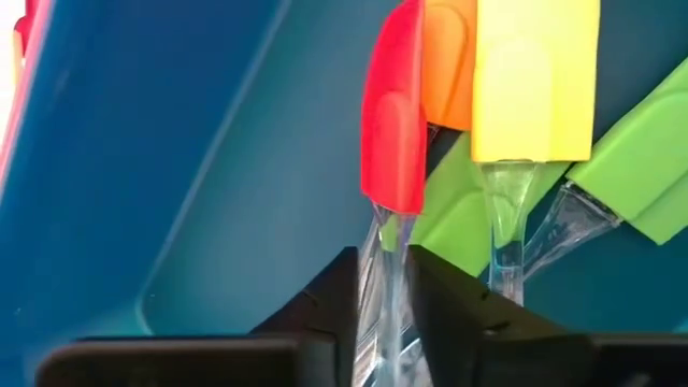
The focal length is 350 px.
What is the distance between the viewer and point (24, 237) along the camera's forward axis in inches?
3.97

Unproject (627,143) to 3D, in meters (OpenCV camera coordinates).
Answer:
(0.077, -0.015, 0.095)

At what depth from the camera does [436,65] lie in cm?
9.0

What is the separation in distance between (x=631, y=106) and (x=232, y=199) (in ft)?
0.466

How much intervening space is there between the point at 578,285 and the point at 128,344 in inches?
4.82

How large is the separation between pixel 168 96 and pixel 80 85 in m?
0.027

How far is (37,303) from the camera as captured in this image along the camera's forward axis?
120mm

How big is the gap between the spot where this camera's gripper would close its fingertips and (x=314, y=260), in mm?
39

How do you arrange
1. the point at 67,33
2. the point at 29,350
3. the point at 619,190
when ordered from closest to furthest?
the point at 67,33, the point at 619,190, the point at 29,350

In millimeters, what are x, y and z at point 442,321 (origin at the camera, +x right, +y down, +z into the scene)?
(21, 27, 76)

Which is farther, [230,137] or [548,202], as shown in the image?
[230,137]

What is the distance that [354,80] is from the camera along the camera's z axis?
0.406ft

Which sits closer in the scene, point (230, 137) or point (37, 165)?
point (37, 165)

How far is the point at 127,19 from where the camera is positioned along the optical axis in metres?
0.086

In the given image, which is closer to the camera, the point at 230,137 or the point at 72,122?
the point at 72,122

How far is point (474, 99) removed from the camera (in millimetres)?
86

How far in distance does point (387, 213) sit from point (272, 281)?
7.3cm

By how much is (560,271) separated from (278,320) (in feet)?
0.304

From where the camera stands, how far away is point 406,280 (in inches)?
4.06

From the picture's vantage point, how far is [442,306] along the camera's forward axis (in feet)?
0.248

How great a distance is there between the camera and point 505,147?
8.5 centimetres

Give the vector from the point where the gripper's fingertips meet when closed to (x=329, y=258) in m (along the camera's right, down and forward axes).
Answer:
(-0.017, 0.005, 0.028)

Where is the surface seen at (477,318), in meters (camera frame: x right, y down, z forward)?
(0.024, 0.022, 0.062)

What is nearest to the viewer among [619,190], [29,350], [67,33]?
[67,33]

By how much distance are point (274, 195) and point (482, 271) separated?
82 mm

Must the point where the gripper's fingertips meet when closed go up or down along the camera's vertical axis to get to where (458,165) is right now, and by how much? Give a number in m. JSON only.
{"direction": "up", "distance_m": 0.028}

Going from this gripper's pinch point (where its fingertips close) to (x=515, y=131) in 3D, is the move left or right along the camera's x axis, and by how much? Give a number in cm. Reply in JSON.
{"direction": "right", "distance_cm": 3.1}
